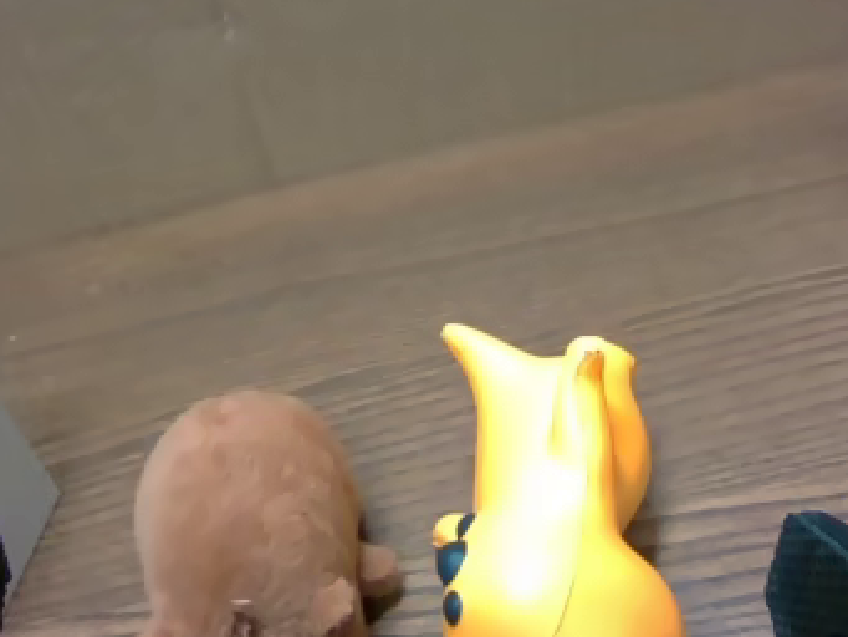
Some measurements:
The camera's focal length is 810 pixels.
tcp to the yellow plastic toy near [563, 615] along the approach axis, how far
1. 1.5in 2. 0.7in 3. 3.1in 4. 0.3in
3
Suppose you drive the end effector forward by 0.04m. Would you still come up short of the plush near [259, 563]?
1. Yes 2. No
1
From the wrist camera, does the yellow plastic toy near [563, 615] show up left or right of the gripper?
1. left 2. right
2
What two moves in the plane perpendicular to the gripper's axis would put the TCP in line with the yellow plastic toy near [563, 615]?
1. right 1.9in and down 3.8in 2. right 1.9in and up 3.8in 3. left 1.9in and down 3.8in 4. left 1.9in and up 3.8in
1
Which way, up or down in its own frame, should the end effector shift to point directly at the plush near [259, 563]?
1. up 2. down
2
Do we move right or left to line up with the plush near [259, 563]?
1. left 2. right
1
